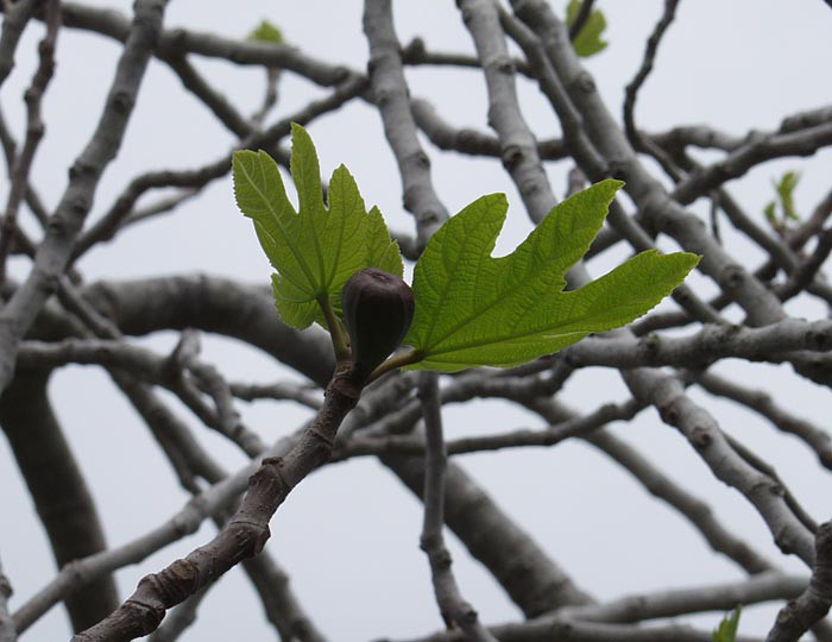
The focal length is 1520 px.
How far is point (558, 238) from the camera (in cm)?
44.3
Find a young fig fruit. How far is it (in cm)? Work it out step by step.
Position in the image: (376, 315)
Edges: (369, 375), (380, 270)
Size in pixels = sqrt((380 - 369)^2 + (375 - 270)^2) = 106 px
Actual size ≈ 2.9 cm
Distance from the camera = focal length * actual size / size in pixels = 1520 * 2.9 / 106 = 41.6 cm
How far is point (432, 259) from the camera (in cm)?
45.1
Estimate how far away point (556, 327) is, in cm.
45.7
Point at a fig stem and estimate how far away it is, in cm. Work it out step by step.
Position in the image: (334, 329)
Edges: (323, 295), (345, 360)
Size in pixels = sqrt((345 - 323)^2 + (360 - 295)^2) = 69 px
Actual size ≈ 2.1 cm
Distance from the camera = focal length * actual size / size in pixels = 1520 * 2.1 / 69 = 46.3 cm
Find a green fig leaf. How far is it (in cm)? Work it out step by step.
Position in the image: (527, 285)
Edges: (415, 312), (693, 255)
Size in pixels = sqrt((693 - 415)^2 + (312 - 255)^2) = 284 px
Actual size ≈ 8.4 cm
Distance from the camera = focal length * actual size / size in pixels = 1520 * 8.4 / 284 = 45.0 cm
